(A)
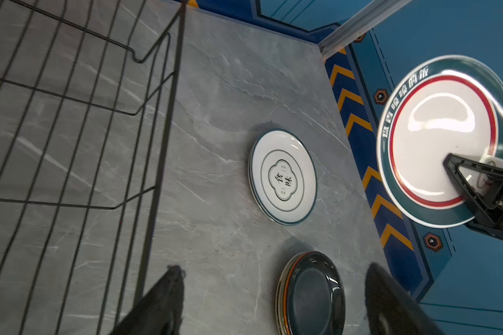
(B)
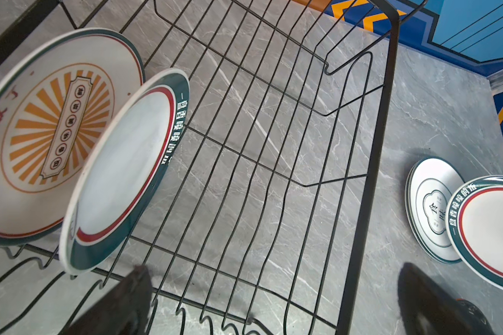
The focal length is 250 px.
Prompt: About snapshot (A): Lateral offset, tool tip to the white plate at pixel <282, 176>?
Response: 1.9 centimetres right

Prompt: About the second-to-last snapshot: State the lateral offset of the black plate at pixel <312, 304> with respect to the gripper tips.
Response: 6.9 centimetres right

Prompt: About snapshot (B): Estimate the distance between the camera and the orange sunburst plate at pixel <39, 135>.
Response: 19.5 centimetres

